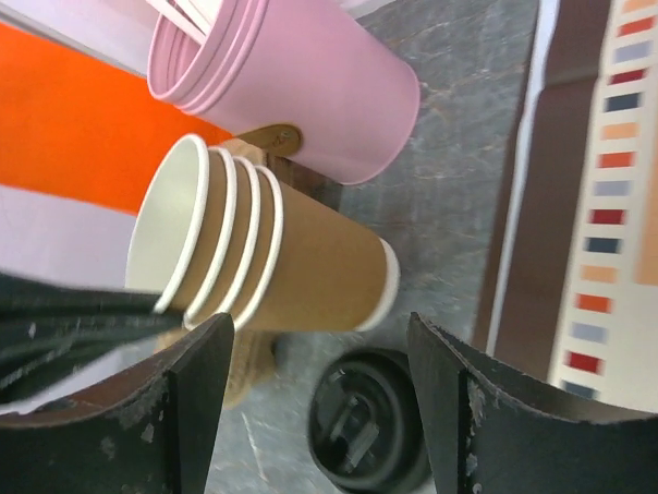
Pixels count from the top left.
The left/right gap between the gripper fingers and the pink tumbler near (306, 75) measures 0.8 centimetres left.
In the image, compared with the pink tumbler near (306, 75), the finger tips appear lower.
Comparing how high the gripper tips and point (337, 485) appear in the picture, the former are higher.
